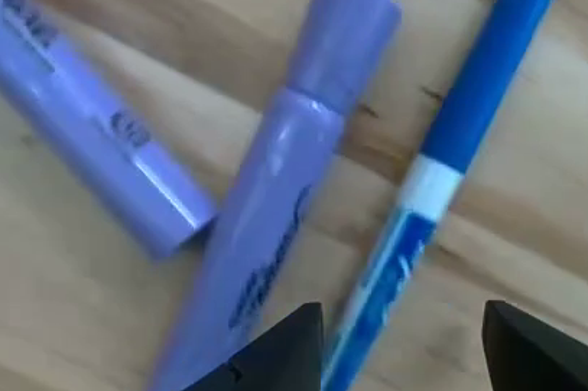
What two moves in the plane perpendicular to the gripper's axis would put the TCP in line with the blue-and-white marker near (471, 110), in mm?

It's 13 mm right and 46 mm up in the gripper's frame.

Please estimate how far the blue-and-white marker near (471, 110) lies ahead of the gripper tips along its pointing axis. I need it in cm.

About 0.9 cm along the axis.

